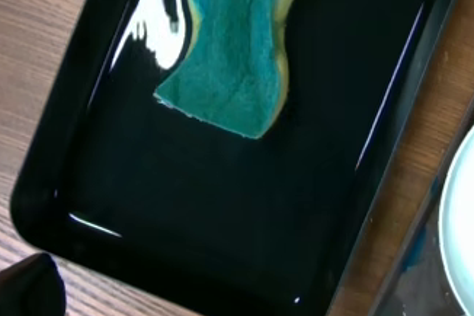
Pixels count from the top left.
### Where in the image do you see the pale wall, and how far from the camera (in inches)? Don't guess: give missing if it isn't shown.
missing

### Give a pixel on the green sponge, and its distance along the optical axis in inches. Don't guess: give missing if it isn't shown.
234,24, 10.3 in

